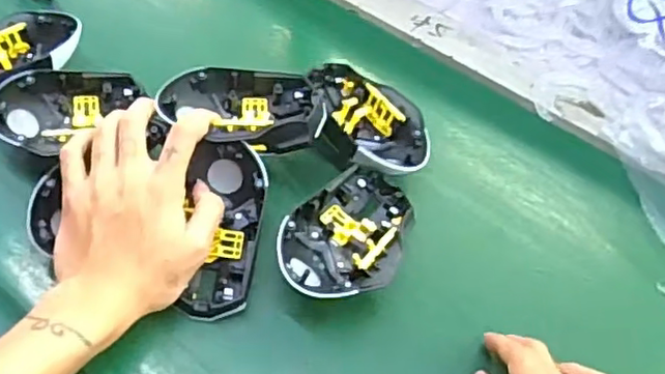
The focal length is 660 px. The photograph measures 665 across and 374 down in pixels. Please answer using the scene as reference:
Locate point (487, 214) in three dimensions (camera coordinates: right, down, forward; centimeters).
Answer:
(11.5, 2.0, 52.1)

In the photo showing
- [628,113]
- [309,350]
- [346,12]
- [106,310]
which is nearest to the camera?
[106,310]

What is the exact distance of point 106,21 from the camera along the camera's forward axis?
0.60 metres

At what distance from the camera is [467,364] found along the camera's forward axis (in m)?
0.46

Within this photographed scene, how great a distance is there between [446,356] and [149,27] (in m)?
0.40

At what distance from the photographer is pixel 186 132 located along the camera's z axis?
1.422 feet

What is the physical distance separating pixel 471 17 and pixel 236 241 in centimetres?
32.8

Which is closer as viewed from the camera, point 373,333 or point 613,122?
point 373,333

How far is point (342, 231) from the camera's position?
47.8 centimetres

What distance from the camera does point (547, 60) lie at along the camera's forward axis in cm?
61.6

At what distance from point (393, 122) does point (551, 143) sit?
0.14 metres

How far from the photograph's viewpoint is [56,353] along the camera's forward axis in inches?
13.96

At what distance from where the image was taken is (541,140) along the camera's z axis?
570 mm

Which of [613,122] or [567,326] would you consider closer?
[567,326]

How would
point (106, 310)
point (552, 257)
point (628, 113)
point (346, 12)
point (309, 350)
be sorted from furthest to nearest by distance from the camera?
1. point (346, 12)
2. point (628, 113)
3. point (552, 257)
4. point (309, 350)
5. point (106, 310)

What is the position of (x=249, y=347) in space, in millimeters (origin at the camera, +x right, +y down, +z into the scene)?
(-56, 104, 439)

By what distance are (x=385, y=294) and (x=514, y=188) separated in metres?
0.14

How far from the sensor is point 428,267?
496 millimetres

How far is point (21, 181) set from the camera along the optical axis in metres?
0.48

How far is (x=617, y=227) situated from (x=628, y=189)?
0.112 feet

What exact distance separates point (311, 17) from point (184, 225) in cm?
29.4

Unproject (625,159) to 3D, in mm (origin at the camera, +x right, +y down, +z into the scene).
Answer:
(230, -24, 553)

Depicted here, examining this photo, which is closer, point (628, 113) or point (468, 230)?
point (468, 230)
